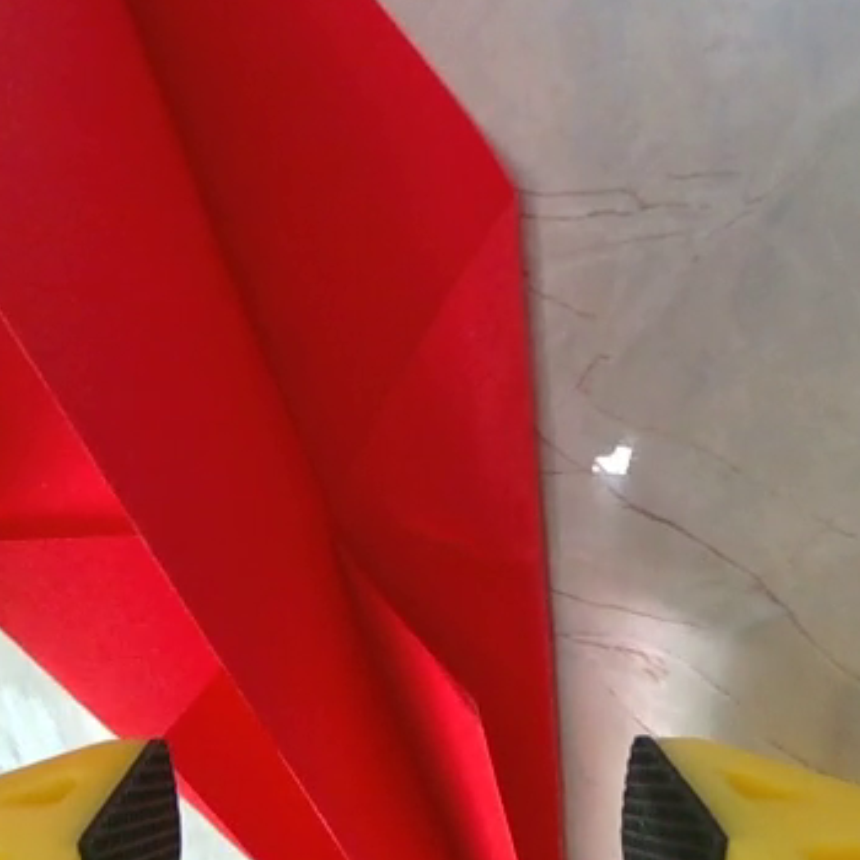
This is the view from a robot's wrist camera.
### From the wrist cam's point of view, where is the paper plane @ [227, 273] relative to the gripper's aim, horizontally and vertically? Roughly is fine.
2 cm to the left, 4 cm up

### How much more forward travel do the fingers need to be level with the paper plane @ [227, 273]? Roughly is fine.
5 cm

